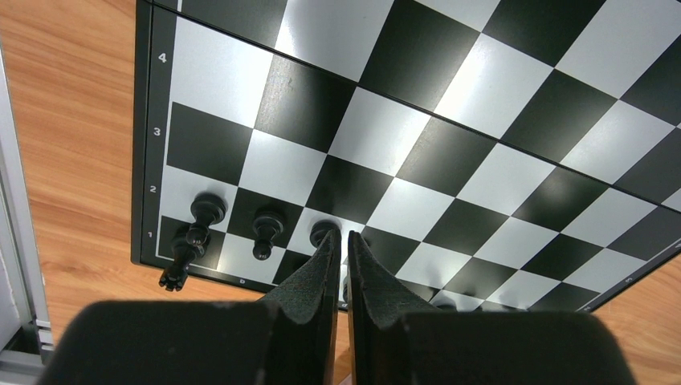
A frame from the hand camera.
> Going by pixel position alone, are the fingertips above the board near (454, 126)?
No.
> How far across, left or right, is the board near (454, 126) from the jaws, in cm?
Should be 4.4 centimetres right.
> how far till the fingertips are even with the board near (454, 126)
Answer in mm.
28 millimetres or so.
